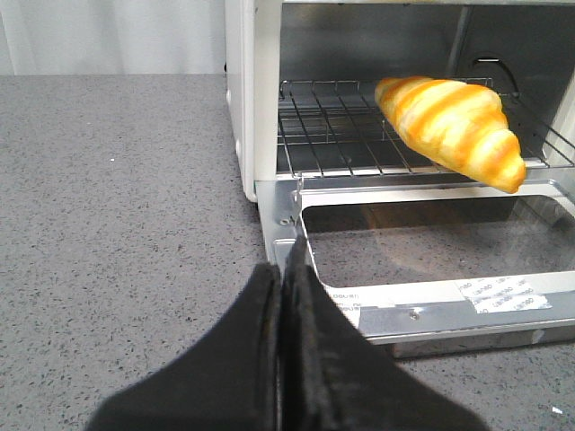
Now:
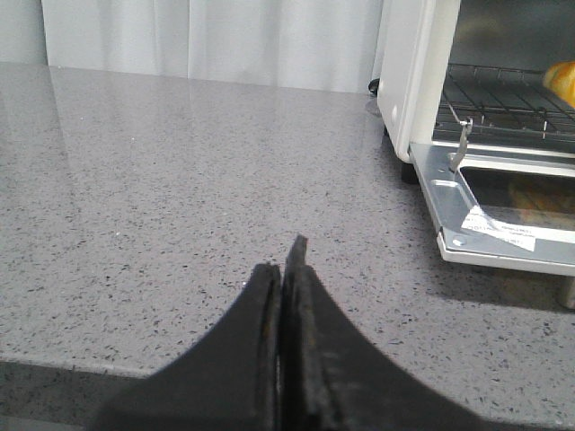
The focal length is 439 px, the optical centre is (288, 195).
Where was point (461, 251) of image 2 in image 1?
hidden
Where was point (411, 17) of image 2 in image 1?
[237, 52]
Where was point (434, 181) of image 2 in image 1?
[275, 241]
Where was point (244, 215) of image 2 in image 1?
[87, 305]
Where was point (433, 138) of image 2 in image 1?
[277, 171]
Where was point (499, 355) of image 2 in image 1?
out of view
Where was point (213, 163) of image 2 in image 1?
[49, 224]
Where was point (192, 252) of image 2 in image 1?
[27, 381]
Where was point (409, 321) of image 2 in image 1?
hidden
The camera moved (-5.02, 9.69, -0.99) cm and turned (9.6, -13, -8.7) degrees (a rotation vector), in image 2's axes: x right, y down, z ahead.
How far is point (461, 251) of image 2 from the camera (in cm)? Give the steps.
Match in image 1: hidden, so can't triangulate
Depth ≈ 23.7 cm
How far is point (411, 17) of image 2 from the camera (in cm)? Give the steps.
Match in image 1: (237, 52)
Lens distortion: small
Corrected for the turn = (237, 52) rotated by (-9.6, 13, 8.7) degrees = (353, 131)
Disparity in y = 131 - 17 = 114 px
Pixels from centre = 131 - 195 = -64 px
Depth = (focal length · move down - pixels from centre · move ahead) / disparity = (439 · 9.69 - (-64) · (-0.99)) / 114 = (4253.91 - 63.36) / 114 = 4190.55 / 114 = 36.8 cm
